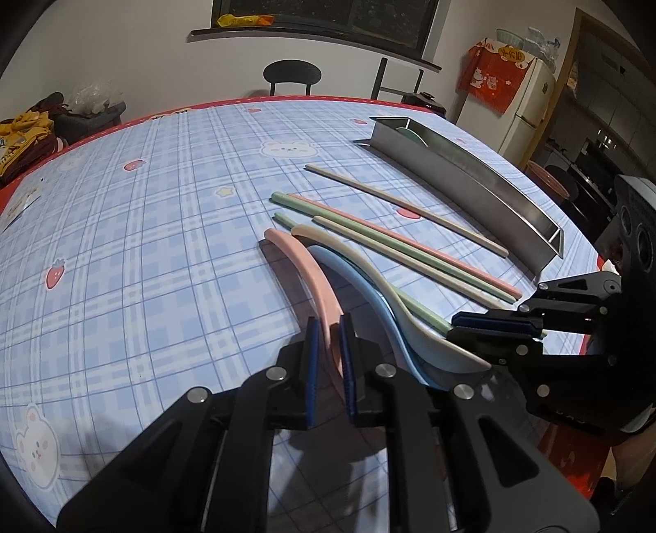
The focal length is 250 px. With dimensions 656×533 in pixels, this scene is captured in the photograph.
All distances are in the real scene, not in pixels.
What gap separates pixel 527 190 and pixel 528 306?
43.0 cm

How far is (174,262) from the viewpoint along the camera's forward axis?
5.72 inches

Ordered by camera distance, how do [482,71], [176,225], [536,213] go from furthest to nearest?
[482,71] → [536,213] → [176,225]

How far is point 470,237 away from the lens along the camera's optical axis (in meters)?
0.218

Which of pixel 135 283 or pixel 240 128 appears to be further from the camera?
pixel 240 128

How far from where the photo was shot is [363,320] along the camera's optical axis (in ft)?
0.474

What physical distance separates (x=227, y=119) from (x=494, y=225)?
0.386 meters

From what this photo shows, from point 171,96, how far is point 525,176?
131.4 cm

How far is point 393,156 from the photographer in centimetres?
29.6

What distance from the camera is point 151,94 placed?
0.697 m

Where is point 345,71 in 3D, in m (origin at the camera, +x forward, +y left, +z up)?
(1.085, -0.095, 1.042)

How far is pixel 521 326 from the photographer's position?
0.109m

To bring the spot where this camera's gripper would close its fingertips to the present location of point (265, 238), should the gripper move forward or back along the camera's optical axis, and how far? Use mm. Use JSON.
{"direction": "forward", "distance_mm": 37}

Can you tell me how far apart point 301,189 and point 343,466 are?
0.687 ft

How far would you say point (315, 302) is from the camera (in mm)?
128

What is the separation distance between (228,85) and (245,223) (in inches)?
43.94

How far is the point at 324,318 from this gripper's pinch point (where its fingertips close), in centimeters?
1.3

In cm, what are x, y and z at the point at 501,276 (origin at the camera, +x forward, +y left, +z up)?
(19.4, -16.1, -1.2)

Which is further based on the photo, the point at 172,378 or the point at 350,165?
the point at 350,165

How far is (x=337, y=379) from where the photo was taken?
0.114 metres

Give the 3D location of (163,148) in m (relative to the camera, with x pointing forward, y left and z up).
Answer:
(0.242, 0.205, 0.144)

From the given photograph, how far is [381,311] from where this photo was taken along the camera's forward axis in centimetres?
13.6

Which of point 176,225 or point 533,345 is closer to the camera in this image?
point 533,345

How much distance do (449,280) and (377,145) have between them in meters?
0.219

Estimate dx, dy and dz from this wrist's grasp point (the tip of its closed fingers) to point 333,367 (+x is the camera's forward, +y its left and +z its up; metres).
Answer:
(-0.016, -0.003, -0.015)

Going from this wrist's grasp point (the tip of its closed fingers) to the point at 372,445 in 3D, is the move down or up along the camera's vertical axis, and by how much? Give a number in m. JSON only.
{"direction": "down", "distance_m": 0.054}

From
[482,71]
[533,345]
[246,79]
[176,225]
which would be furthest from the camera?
[482,71]
